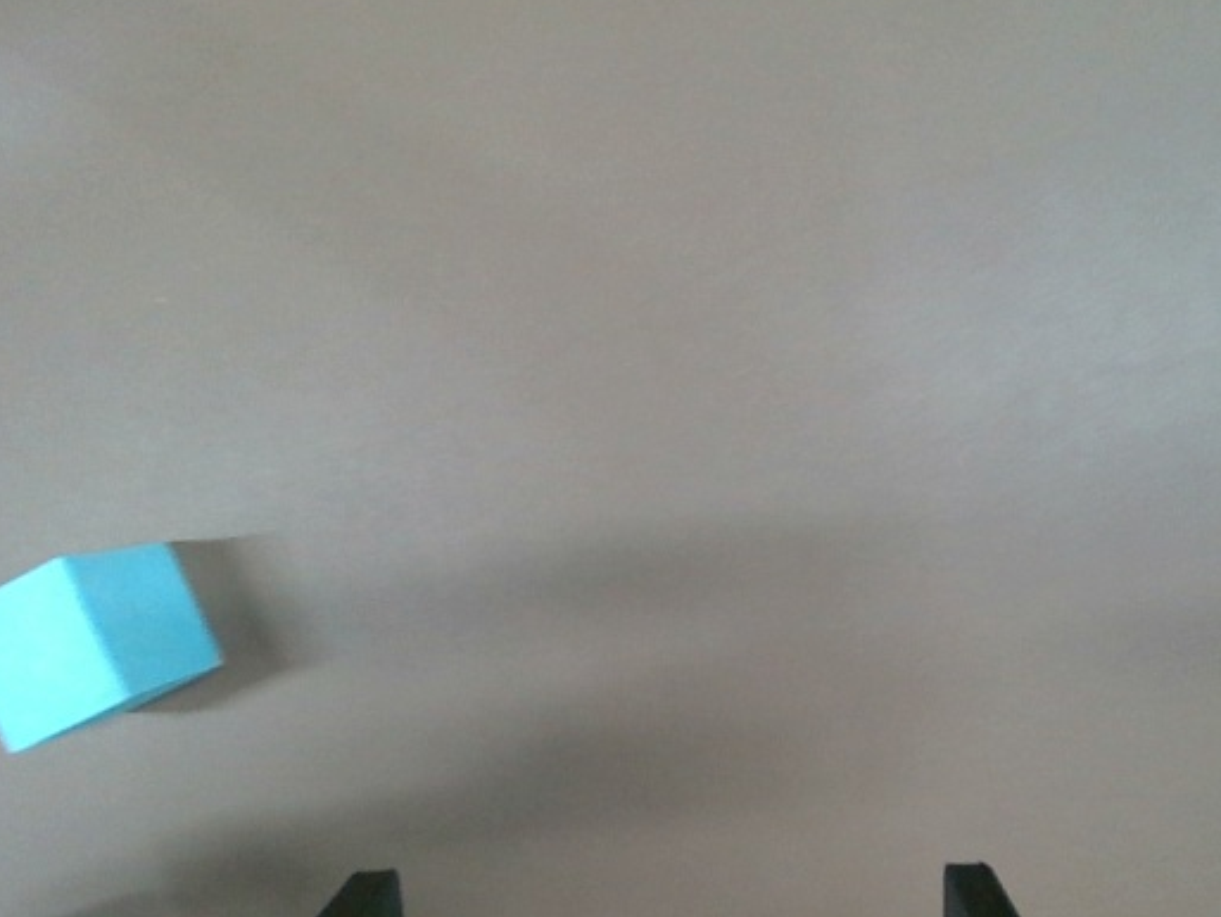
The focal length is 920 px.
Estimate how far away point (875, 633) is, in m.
0.381
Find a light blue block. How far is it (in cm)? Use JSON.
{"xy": [91, 647], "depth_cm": 35.7}
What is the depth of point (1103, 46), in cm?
34.8
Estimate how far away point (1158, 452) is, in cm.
36.0
